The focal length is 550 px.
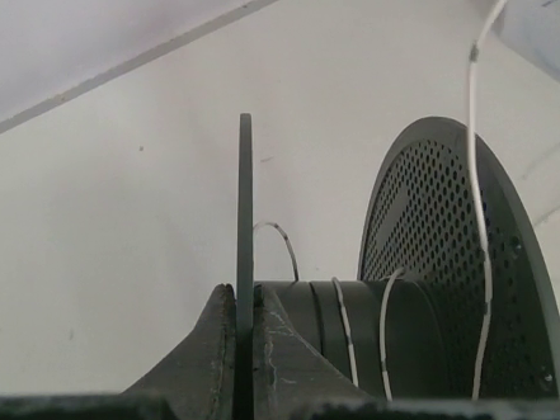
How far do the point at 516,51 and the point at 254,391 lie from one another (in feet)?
1.622

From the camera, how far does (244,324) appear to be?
11.1 centimetres

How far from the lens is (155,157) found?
513 mm

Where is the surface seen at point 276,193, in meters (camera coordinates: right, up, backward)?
(-0.004, 0.014, -0.471)

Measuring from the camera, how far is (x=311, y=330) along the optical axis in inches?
6.79

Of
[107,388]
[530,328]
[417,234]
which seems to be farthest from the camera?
[107,388]

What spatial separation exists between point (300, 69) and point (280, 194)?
13.9 cm

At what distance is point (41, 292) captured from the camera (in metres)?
0.465

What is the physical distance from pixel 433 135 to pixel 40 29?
0.471 m

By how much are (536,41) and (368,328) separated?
393 mm

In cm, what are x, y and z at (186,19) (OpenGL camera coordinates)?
(-10.2, 20.4, -59.0)

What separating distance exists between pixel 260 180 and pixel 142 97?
168 millimetres

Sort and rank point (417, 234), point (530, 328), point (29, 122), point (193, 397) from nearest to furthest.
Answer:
1. point (193, 397)
2. point (530, 328)
3. point (417, 234)
4. point (29, 122)

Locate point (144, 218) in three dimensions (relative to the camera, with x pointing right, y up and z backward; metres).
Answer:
(-0.122, -0.008, -0.483)

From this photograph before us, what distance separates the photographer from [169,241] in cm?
46.7

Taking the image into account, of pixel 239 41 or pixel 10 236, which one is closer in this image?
pixel 10 236

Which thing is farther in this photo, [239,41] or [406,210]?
[239,41]

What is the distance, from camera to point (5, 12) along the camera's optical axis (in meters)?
0.501

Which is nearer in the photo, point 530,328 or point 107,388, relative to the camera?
point 530,328

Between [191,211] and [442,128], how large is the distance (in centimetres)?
32.2

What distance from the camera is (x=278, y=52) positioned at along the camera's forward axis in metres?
0.547

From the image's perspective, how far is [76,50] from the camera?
1.851ft

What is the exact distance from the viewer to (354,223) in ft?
1.456
